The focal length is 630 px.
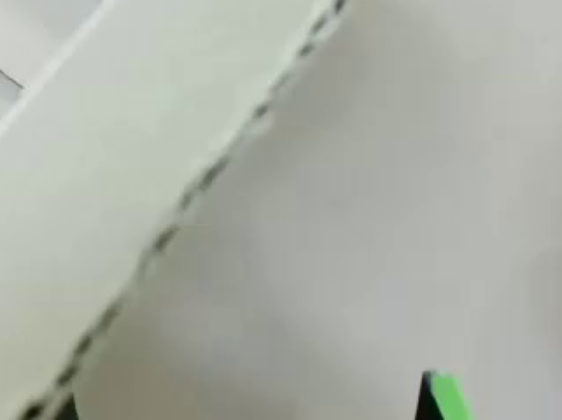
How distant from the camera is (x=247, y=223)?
0.26m

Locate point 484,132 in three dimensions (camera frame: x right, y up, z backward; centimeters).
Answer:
(10.0, 3.8, -29.4)

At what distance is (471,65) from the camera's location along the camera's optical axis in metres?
0.30

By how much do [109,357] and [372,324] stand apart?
0.11 metres

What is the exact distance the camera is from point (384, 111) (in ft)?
0.93

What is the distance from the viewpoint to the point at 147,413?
240 millimetres

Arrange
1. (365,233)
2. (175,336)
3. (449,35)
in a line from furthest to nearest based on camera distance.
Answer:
(449,35)
(365,233)
(175,336)

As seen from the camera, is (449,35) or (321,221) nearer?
(321,221)

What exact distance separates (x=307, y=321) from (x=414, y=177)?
82 millimetres

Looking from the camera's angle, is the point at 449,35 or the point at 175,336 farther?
the point at 449,35

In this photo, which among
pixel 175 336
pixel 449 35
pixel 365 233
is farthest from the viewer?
pixel 449 35

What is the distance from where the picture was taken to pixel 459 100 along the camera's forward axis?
0.965ft

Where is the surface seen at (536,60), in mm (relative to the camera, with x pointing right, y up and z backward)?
(137, 79, -309)

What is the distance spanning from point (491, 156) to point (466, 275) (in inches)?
2.34

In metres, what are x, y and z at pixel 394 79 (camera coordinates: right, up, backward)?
(0.054, 0.061, -0.288)

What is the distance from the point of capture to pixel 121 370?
0.24 metres

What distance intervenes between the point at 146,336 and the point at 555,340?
195 mm

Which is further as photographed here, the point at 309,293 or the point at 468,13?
the point at 468,13

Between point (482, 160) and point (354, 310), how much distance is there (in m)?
0.10

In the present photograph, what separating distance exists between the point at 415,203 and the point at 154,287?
12.1cm

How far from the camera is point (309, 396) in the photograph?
0.838 ft

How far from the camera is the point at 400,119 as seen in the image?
285 millimetres

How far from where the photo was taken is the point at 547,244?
0.29 meters
